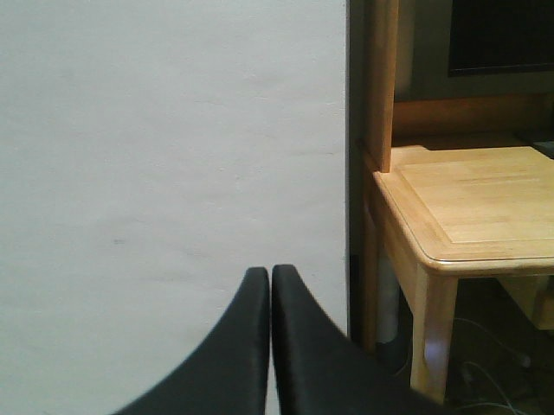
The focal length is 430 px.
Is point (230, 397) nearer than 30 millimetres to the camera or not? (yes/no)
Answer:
No.
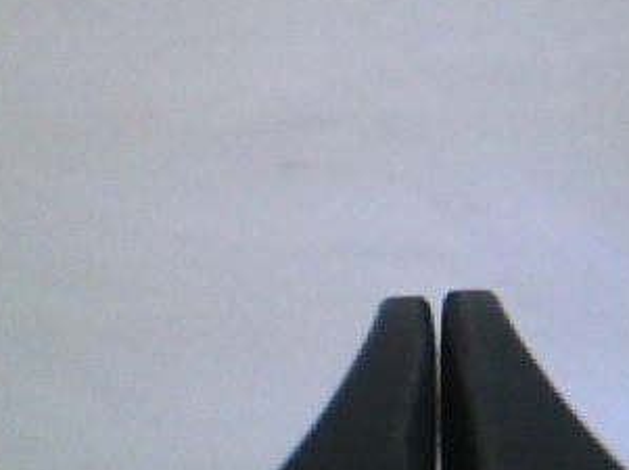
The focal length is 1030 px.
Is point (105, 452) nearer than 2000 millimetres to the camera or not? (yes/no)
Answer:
Yes.
